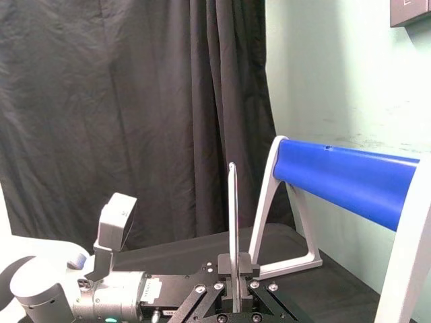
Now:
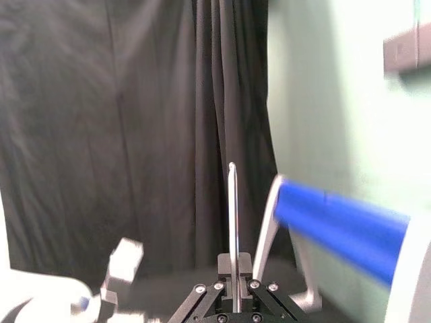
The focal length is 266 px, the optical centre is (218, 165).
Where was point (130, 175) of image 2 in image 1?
[128, 148]
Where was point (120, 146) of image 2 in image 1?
[116, 118]
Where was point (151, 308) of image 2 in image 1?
[152, 273]
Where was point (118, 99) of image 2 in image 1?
[111, 69]
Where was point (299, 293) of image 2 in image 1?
[299, 257]
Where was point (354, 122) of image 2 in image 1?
[356, 84]
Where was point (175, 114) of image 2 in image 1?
[170, 83]
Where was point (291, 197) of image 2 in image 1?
[291, 154]
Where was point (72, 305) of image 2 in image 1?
[68, 262]
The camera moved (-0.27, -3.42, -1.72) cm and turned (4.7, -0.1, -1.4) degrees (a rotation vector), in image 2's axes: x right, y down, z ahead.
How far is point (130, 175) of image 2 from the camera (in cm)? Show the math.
In image 1: (128, 148)
Lens distortion: small
With the camera's turn undone = (128, 148) rotated by (-4.7, 0.1, 1.4) degrees = (129, 168)
Shift in y = 168 - 175 = -7 px, too small to triangulate
Depth by eye ≈ 121.7 cm
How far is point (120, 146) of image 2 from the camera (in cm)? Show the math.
In image 1: (116, 118)
Lens distortion: small
With the camera's turn undone = (116, 118) rotated by (-4.7, 0.1, 1.4) degrees = (119, 138)
Shift in y = 138 - 146 = -8 px, too small to triangulate
Depth by eye ≈ 121.1 cm
